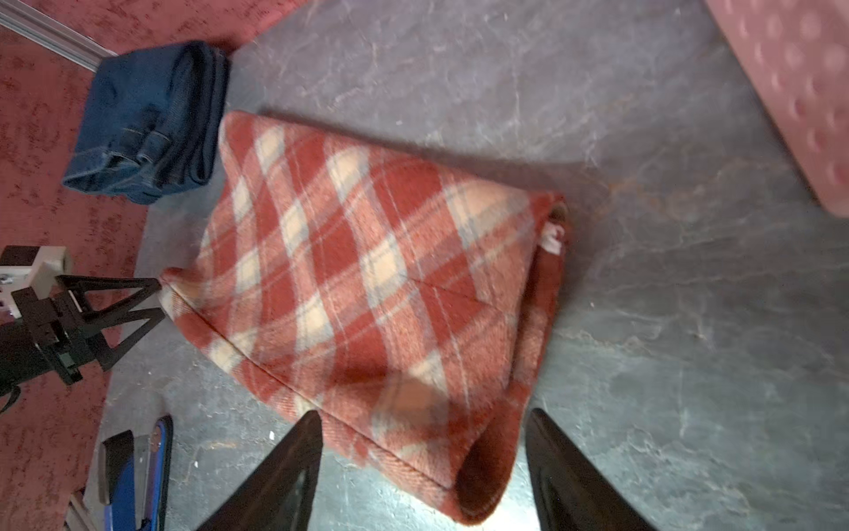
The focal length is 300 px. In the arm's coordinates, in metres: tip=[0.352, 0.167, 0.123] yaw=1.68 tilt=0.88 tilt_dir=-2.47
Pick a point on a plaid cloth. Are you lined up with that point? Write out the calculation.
Plaid cloth: at (367, 292)
Going straight down, the gripper lands at: (500, 389)
Offset right in the image ~ -0.099 m
Offset up in the image ~ 0.059 m
Image right, in the arm's axes = (cos(yaw), sin(yaw)) = (cos(1.68), sin(1.68)) = (-0.109, 0.994)
Image up, in the arm's axes = (-sin(yaw), cos(yaw)) = (-0.994, -0.109)
Move = offset right * image right + offset up * image up = -0.099 * (-0.109, 0.994) + 0.059 * (-0.994, -0.109) = (-0.048, -0.105) m
Goal = tip + move = (0.352, 0.167) + (-0.048, -0.105) = (0.304, 0.062) m
Distance to move = sqrt((-0.048)**2 + (-0.105)**2) = 0.115 m
Lined up (within 0.02 m)? 0.115 >= 0.02, so no
